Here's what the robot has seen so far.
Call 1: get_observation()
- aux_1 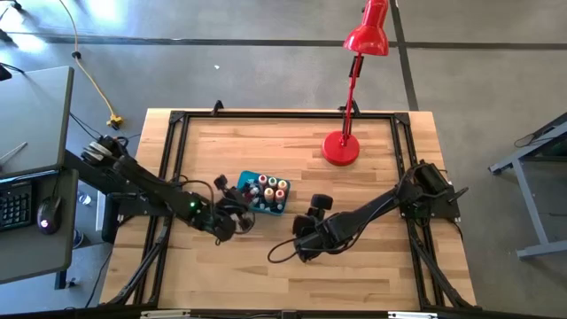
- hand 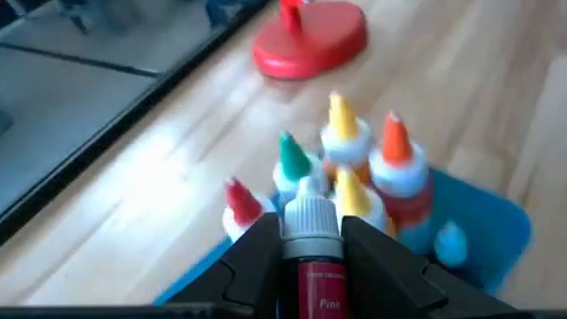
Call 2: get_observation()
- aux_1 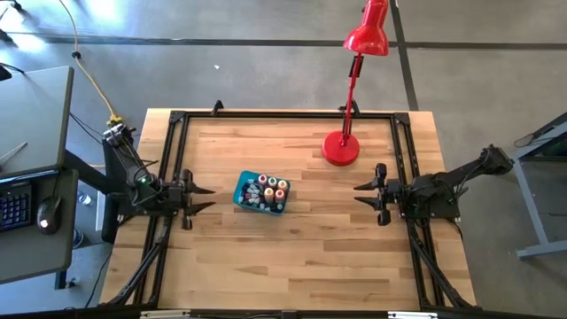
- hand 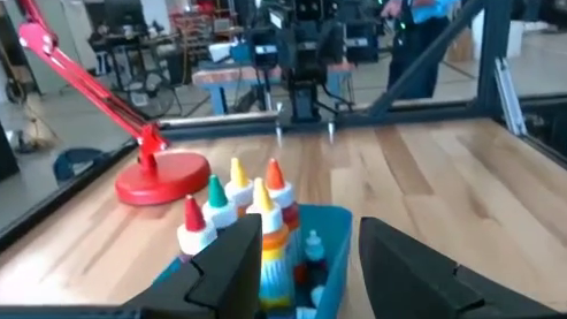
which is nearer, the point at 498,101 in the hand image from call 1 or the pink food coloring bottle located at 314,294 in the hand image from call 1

The pink food coloring bottle located at 314,294 in the hand image from call 1.

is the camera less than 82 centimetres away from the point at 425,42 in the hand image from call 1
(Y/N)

Y.

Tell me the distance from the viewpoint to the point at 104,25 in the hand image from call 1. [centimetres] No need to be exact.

322 centimetres.

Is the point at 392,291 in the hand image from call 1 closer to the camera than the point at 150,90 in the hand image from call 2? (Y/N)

Y.

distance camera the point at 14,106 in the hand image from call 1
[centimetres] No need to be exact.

265 centimetres.

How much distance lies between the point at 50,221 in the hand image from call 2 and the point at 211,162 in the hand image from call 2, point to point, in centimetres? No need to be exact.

26 centimetres.

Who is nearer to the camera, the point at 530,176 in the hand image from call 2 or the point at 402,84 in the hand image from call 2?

The point at 530,176 in the hand image from call 2.

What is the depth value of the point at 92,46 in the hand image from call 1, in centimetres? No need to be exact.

306 centimetres.

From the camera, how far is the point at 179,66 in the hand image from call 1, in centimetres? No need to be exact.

52 centimetres.

